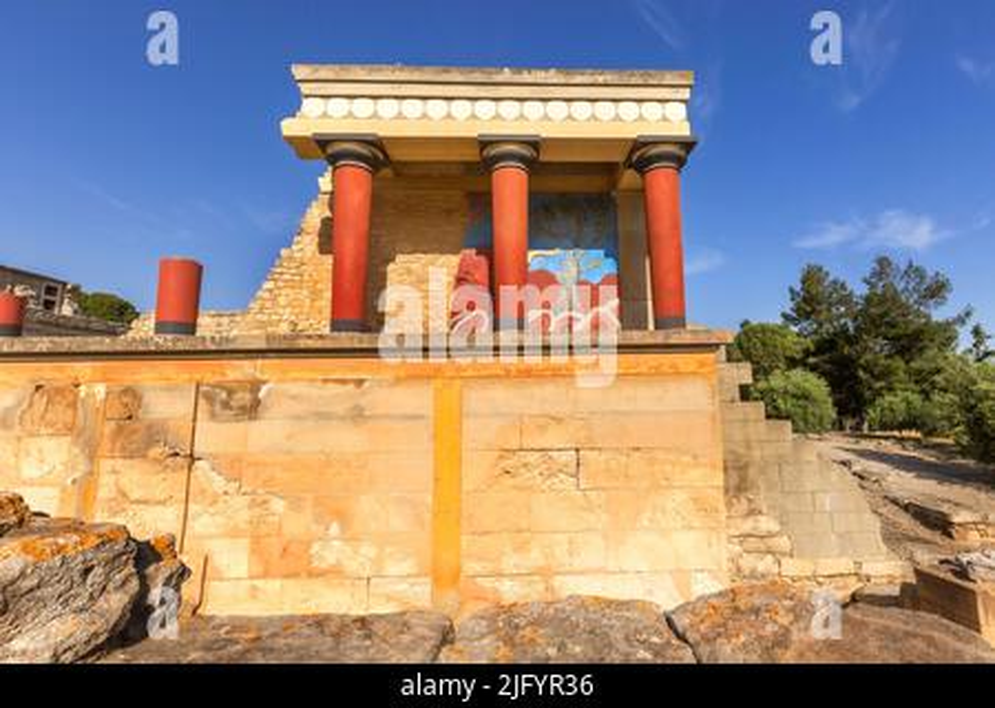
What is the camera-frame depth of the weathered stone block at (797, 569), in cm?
574.6
